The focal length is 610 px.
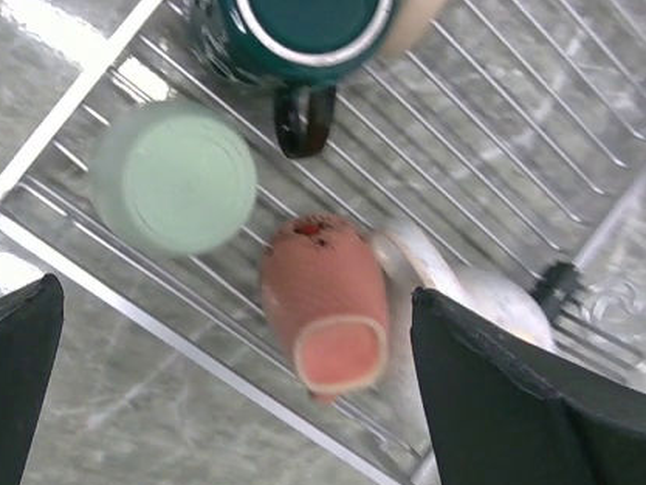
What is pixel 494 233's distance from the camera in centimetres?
45.3

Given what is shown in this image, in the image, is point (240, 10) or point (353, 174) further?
point (353, 174)

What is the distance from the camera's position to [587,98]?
459 mm

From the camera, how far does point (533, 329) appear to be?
318 mm

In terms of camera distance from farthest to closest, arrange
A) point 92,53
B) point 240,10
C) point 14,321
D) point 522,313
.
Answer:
point 92,53, point 522,313, point 240,10, point 14,321

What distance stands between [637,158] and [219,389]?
358 mm

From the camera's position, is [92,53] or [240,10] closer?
[240,10]

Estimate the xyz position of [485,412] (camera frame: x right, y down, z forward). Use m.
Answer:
(0.027, 0.028, 0.104)

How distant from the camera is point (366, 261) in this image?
31.6 centimetres

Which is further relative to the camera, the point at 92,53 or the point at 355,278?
the point at 92,53

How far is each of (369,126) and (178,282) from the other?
6.27 inches

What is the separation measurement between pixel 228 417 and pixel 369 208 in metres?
0.171

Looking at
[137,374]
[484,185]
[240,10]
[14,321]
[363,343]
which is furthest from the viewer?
[484,185]

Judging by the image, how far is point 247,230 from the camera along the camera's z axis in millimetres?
385

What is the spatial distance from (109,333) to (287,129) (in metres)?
0.177

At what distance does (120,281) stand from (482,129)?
26.6cm

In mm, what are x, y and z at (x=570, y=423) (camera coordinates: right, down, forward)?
(30, 22, 77)

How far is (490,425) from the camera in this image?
0.334 feet

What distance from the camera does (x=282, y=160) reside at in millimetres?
389

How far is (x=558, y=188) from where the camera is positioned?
0.465 meters

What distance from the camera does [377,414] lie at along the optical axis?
448 mm

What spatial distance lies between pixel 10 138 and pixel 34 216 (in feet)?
0.155

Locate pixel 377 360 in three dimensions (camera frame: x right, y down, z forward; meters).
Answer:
(0.024, 0.054, 0.284)
